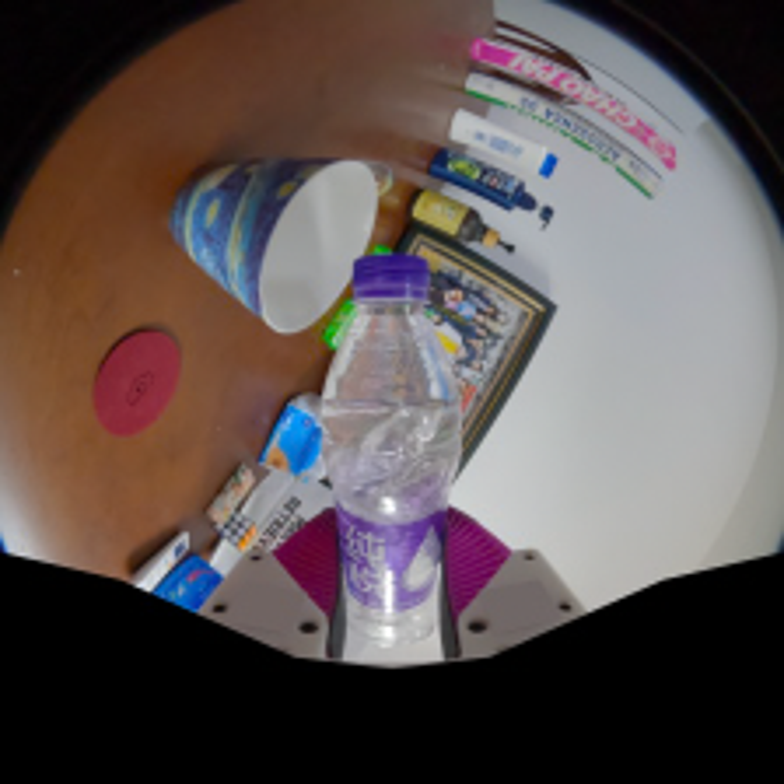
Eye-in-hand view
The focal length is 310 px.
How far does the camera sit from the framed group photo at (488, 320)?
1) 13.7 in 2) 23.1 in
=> 2) 23.1 in
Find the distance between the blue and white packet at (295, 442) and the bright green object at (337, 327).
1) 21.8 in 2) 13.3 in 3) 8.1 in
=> 3) 8.1 in
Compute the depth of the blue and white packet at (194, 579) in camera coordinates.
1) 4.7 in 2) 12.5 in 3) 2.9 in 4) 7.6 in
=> 2) 12.5 in
